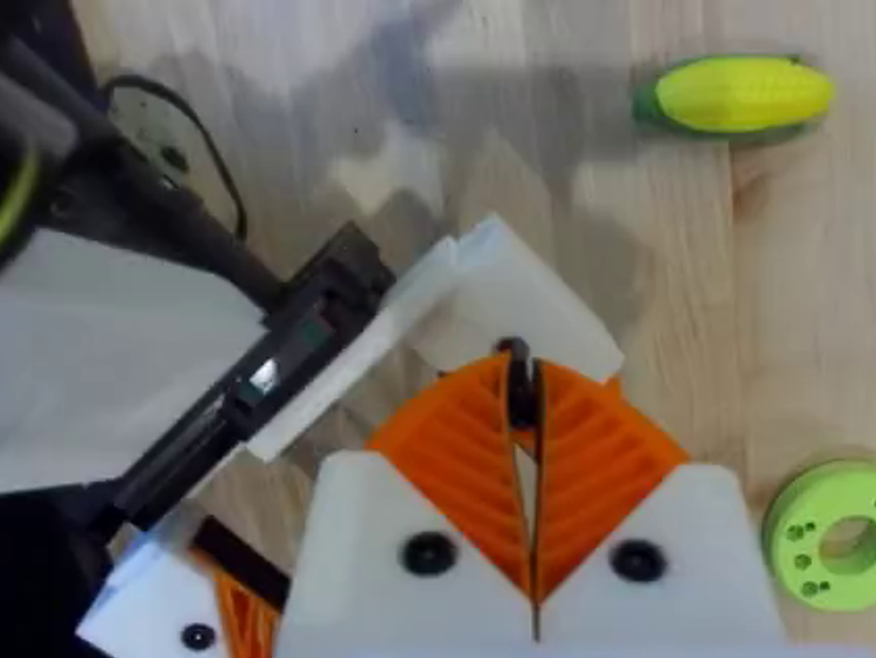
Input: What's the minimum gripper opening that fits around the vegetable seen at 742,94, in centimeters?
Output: 3.5
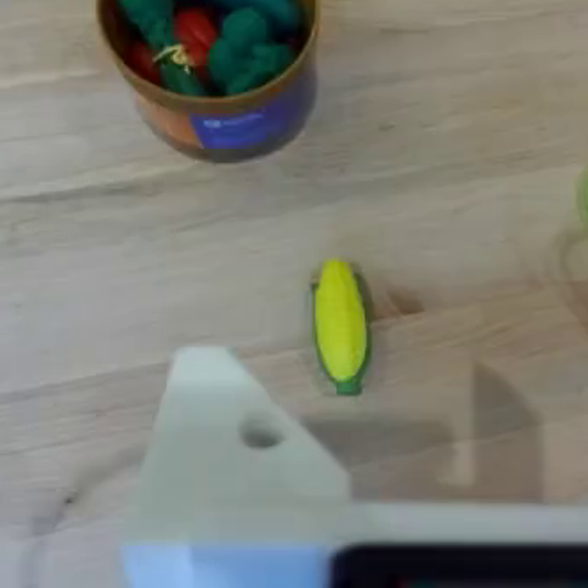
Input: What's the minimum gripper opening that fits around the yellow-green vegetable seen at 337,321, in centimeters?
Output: 3.8
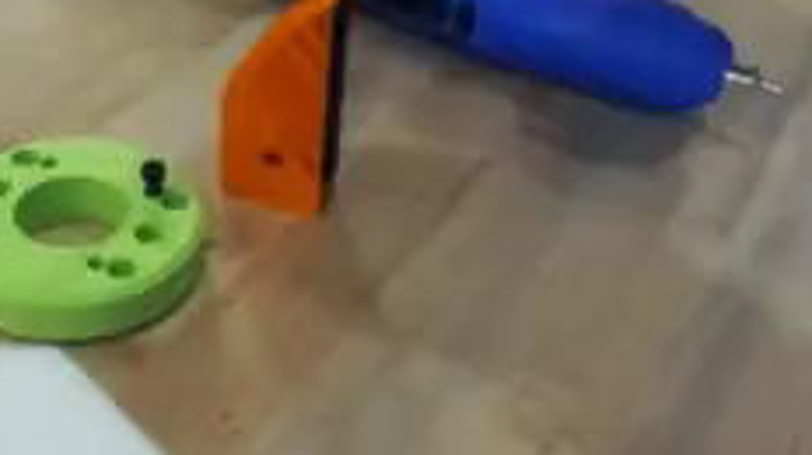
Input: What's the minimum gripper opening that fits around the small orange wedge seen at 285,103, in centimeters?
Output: 4.2
